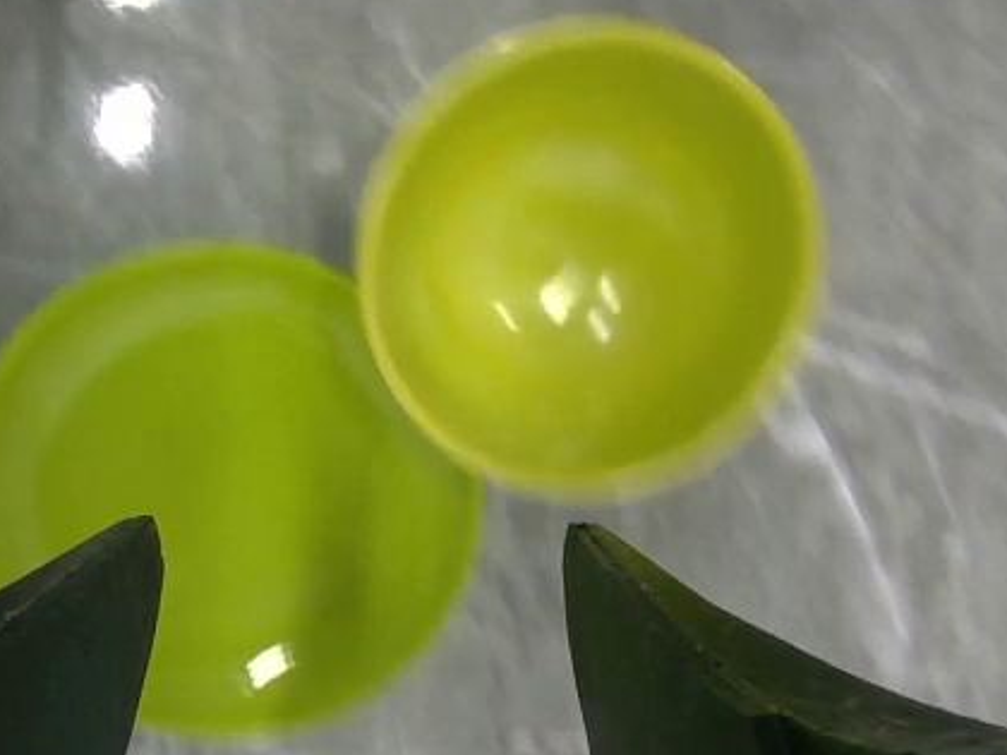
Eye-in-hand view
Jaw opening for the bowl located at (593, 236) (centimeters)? around 11.2cm
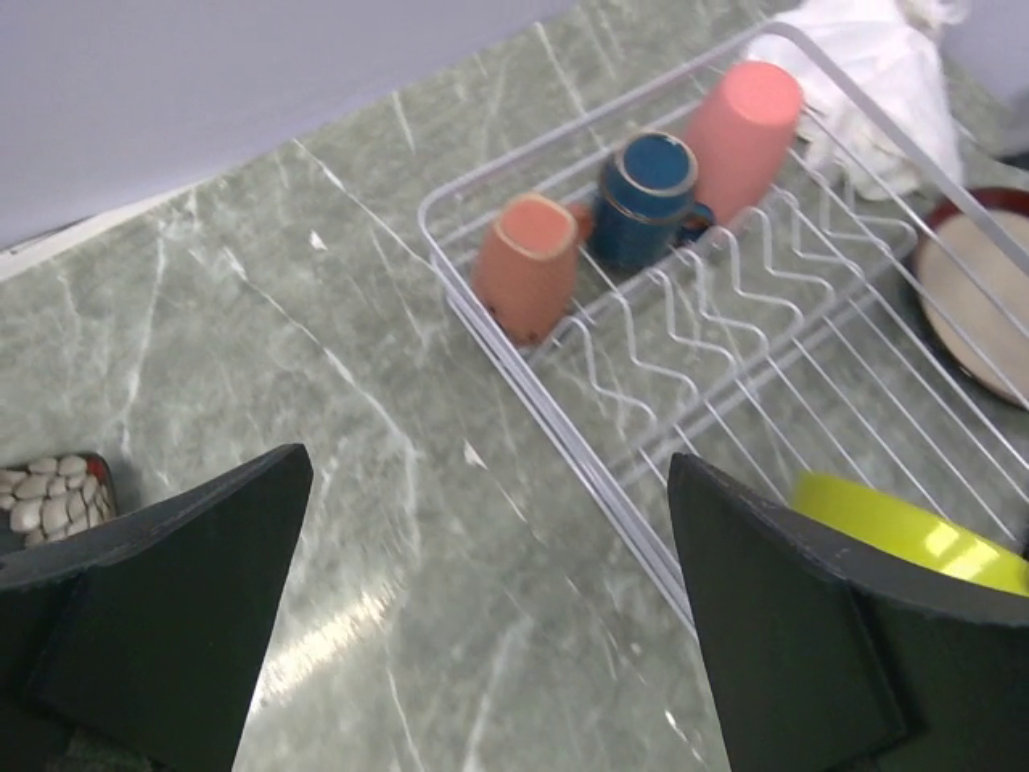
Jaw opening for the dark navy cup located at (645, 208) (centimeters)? around 7.7cm
